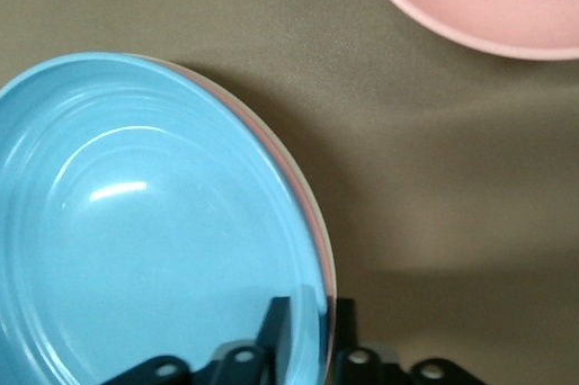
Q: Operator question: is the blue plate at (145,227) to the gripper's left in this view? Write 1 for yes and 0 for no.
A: 1
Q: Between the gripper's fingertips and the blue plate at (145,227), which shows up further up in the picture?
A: the blue plate at (145,227)
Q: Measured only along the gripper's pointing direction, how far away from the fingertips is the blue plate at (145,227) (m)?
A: 0.040 m
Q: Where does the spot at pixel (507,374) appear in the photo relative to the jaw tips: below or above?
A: below
